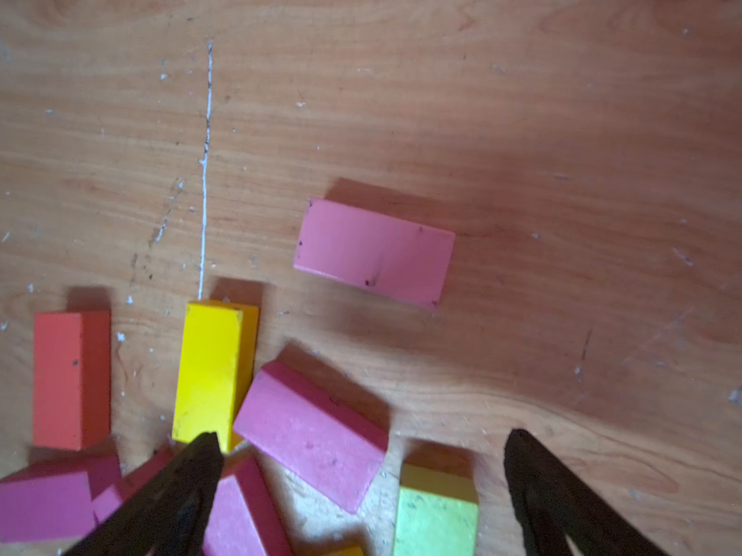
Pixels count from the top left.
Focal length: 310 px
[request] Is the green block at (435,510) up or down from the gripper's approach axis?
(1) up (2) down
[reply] 2
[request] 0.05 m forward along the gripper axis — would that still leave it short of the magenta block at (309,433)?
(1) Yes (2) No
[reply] 2
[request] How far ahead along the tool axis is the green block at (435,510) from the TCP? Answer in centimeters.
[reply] 0.6 cm
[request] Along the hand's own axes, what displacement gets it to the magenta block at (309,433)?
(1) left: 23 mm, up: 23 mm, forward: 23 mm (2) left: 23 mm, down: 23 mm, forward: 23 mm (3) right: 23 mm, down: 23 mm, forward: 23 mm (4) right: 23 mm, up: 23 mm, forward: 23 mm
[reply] 2
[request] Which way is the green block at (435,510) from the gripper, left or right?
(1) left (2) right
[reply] 2
